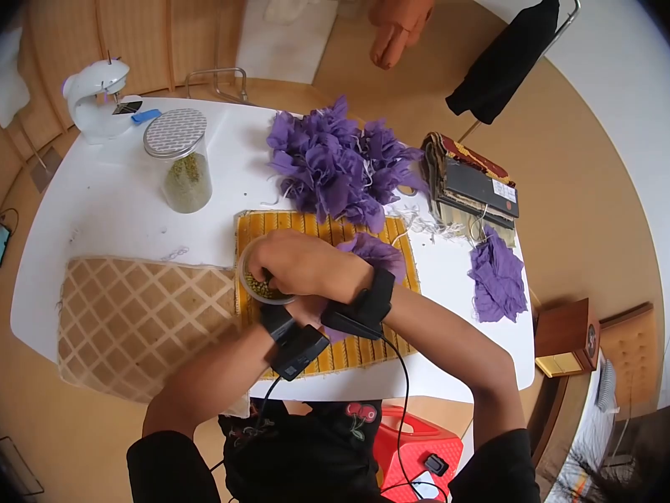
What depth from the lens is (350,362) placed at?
35.4cm

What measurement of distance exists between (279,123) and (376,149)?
0.613ft

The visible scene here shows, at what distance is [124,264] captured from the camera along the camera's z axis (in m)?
0.29

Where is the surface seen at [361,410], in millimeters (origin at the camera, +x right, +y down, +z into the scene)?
(65, 381, 530)

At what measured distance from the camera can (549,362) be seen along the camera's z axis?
1.15 metres

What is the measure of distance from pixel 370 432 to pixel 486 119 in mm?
1093

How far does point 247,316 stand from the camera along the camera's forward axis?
33.4cm

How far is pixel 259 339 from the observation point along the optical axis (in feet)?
0.94

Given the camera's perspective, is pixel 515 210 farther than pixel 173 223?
Yes

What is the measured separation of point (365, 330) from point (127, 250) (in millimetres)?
368

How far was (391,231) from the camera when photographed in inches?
18.24

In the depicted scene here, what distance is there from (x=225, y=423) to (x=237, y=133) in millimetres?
619

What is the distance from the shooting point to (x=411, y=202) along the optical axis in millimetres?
505

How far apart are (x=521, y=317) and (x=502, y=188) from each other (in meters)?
0.32

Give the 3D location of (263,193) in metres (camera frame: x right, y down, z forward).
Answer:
(-0.120, -0.097, 0.415)

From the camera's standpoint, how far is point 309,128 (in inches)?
16.60

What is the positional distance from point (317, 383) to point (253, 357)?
0.352 ft

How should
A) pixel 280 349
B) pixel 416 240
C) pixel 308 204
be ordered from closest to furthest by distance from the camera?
pixel 280 349, pixel 308 204, pixel 416 240

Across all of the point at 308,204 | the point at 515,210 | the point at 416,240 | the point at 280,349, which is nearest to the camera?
the point at 280,349

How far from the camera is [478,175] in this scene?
50.4 centimetres

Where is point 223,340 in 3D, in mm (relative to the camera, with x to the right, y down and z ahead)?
(-151, 121, 310)

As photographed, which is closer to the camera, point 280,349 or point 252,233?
point 280,349

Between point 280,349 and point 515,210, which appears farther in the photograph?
point 515,210
